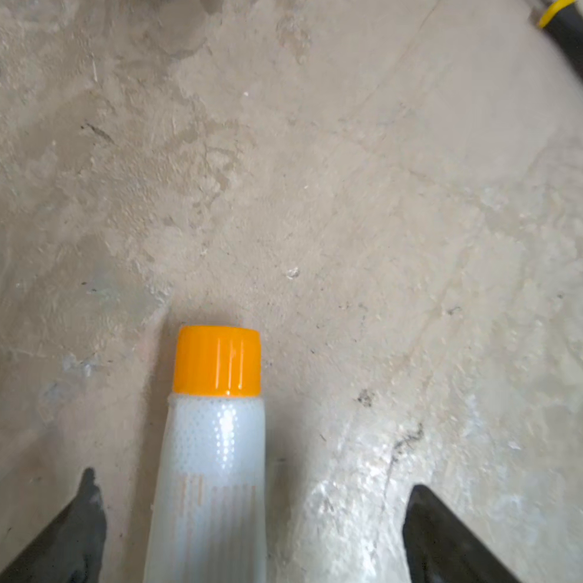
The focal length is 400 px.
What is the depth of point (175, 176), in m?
0.160
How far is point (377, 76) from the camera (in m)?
0.184
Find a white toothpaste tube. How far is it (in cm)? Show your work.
Pixel: (209, 490)
Edge pixels: (156, 485), (265, 485)
Apparent size = 265 - 156 = 109 px
Real size ≈ 3.1 cm
Depth = focal length * real size / apparent size = 400 * 3.1 / 109 = 11.4 cm
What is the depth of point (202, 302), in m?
0.149
